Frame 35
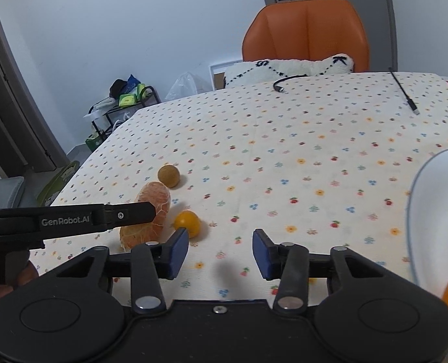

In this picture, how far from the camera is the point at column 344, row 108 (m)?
0.31 meters
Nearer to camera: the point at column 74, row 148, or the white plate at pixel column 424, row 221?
the white plate at pixel column 424, row 221
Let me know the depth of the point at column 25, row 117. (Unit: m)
2.01 meters
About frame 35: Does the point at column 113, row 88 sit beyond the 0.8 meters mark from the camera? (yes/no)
yes
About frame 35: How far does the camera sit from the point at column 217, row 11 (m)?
1.33 meters
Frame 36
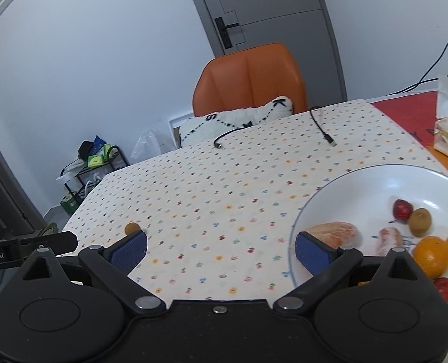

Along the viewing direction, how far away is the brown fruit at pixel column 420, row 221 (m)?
0.17 meters
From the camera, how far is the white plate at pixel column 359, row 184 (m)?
0.24 meters
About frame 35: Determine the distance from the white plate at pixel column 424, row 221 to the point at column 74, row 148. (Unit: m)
3.08 meters
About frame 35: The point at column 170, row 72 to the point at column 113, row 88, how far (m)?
0.50 meters
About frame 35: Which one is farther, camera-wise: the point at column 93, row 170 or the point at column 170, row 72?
the point at column 170, row 72
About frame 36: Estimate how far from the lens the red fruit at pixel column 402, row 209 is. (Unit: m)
0.19 meters
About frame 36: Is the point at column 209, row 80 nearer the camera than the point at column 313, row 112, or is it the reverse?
the point at column 313, row 112
